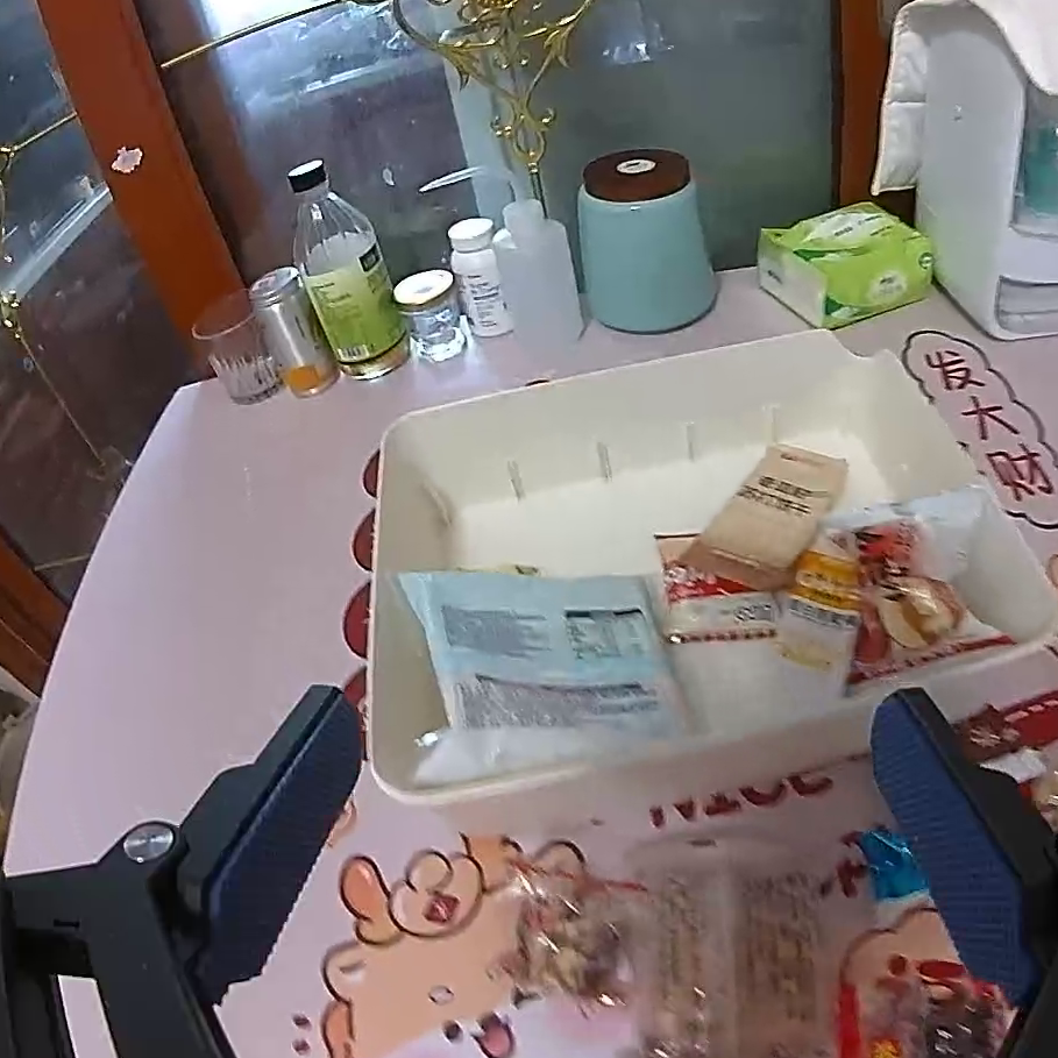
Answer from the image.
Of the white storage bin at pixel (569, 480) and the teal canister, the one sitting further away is the teal canister.
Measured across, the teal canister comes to 9.9cm.
